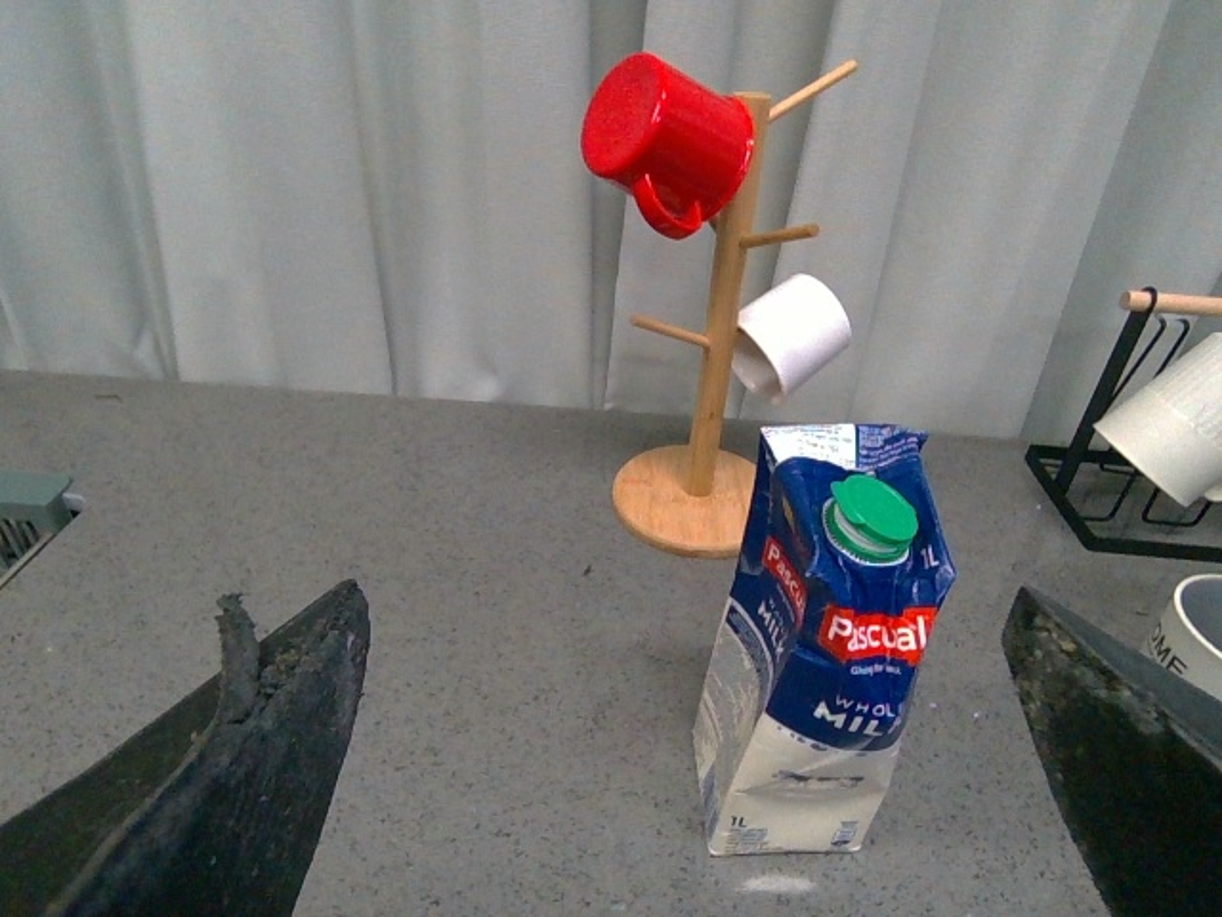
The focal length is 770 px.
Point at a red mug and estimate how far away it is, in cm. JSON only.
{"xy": [673, 142], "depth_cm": 39.0}
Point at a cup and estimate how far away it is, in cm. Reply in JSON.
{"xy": [791, 333], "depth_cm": 50.7}
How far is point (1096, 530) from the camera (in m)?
0.59
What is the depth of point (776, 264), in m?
0.62
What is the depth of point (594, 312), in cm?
66.6
